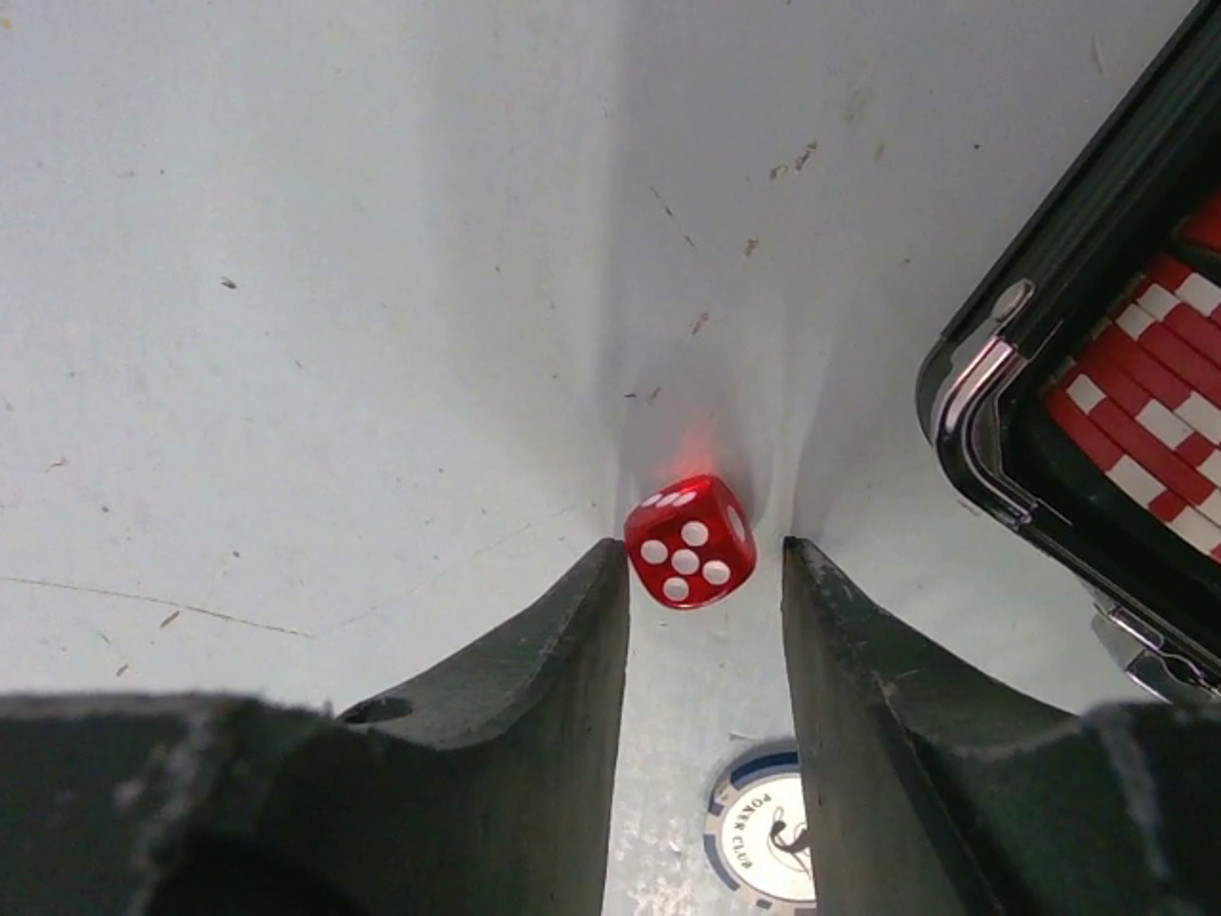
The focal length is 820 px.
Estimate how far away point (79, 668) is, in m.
0.177
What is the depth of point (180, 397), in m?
0.154
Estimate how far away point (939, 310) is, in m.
0.135
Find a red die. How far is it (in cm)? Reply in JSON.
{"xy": [691, 548], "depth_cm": 14.3}
